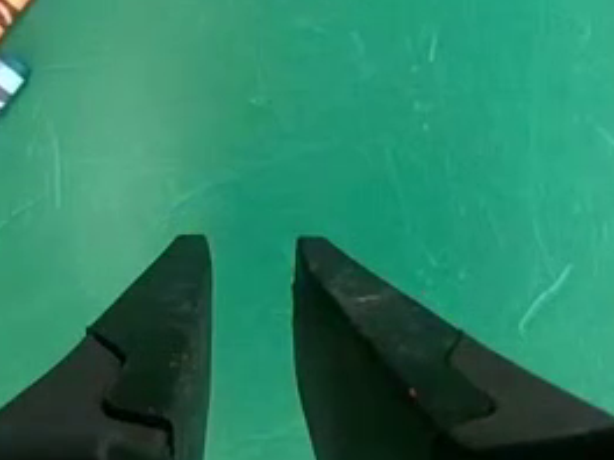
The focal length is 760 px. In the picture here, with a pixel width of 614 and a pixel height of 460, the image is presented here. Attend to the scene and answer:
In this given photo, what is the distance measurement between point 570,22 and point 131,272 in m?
0.131

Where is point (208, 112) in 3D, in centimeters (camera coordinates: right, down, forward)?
(-2.5, -3.0, 19.1)

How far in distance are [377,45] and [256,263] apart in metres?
0.064

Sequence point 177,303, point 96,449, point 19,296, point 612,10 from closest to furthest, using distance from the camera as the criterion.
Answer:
point 96,449
point 177,303
point 19,296
point 612,10

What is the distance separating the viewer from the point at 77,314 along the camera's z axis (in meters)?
0.187

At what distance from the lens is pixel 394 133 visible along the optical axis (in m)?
0.198

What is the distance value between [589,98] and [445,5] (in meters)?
0.044

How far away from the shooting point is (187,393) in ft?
0.220

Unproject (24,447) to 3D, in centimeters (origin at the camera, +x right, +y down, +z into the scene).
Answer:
(-1.4, 1.1, 3.6)

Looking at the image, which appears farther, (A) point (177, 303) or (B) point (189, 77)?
(B) point (189, 77)

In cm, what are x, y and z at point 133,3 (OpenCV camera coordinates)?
(-4.5, -5.9, 18.8)

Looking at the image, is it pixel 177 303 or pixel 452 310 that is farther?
pixel 452 310

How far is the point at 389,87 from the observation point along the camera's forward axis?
198mm

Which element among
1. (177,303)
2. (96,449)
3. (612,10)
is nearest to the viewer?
(96,449)

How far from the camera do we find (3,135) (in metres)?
0.184

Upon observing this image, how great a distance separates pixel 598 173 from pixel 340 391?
0.141 m

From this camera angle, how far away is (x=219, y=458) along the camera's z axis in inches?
7.59

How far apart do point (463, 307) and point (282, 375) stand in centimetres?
4.9

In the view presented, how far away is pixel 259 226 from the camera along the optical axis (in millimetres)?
193

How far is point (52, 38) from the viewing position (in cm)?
18.5

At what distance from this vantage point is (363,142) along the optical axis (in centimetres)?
19.7

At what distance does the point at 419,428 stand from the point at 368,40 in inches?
5.66
